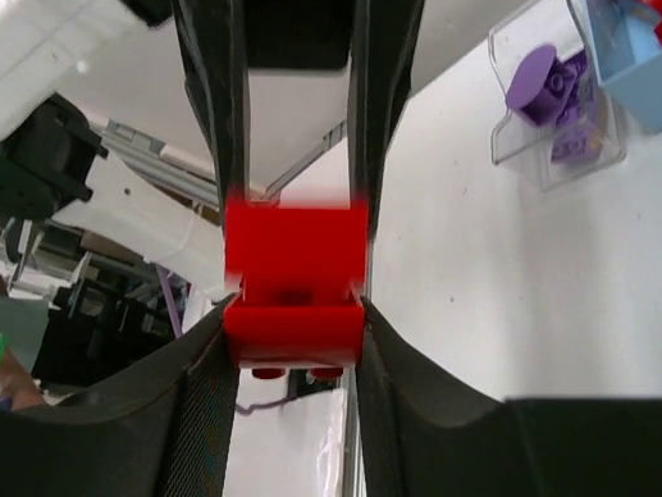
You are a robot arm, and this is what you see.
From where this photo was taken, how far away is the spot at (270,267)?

11.2 cm.

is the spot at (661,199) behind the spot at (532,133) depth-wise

No.

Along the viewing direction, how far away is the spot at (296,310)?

11.5 cm.

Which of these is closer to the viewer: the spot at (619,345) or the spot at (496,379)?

The spot at (619,345).

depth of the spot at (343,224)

11.2 cm.

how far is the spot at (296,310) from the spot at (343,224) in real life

2.2 cm.

